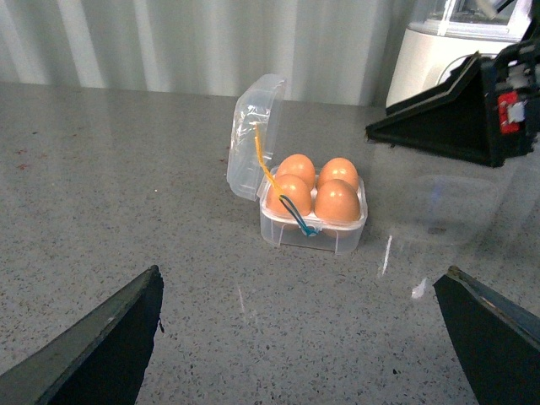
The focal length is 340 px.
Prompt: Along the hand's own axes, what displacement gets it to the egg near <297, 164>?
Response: 1.9 cm right, 6.0 cm down, 23.0 cm forward

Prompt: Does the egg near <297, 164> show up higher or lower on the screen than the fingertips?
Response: higher

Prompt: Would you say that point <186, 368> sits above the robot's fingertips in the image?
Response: no

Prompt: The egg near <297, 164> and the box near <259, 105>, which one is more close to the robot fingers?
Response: box

